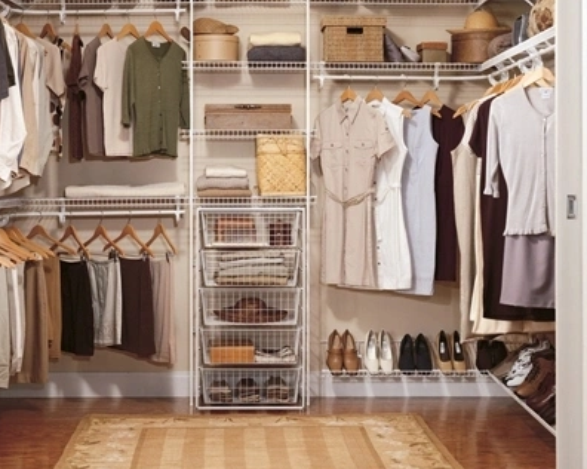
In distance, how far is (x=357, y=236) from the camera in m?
6.30

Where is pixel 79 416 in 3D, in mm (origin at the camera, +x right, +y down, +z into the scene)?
(-1090, 925, 5994)

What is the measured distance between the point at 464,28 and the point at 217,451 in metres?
2.76

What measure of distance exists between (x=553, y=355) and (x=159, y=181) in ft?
7.85

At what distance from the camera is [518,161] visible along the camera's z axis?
5232 millimetres

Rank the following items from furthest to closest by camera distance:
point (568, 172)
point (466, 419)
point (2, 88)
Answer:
1. point (466, 419)
2. point (2, 88)
3. point (568, 172)

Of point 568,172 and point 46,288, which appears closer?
point 568,172

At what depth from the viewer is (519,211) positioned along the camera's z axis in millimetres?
5206

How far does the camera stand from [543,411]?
5.24 m

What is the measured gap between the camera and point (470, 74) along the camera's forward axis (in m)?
6.62

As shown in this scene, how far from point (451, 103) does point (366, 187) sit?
88cm

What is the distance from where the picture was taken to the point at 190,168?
6.39 meters

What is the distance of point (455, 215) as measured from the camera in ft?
20.1

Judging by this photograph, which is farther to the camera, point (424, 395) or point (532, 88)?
point (424, 395)

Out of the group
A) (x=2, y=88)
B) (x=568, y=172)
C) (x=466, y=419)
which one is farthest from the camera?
(x=466, y=419)

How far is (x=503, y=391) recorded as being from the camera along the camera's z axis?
664 centimetres

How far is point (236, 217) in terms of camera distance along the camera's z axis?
6.32 meters

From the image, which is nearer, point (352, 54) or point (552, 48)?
point (552, 48)

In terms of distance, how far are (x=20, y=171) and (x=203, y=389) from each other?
153 centimetres

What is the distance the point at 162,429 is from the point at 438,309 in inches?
77.0

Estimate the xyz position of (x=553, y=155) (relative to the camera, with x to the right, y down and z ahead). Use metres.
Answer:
(1.11, -0.34, 5.13)

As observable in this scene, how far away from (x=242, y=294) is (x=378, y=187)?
919 mm

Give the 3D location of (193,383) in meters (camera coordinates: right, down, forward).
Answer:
(-0.53, 0.78, 6.22)
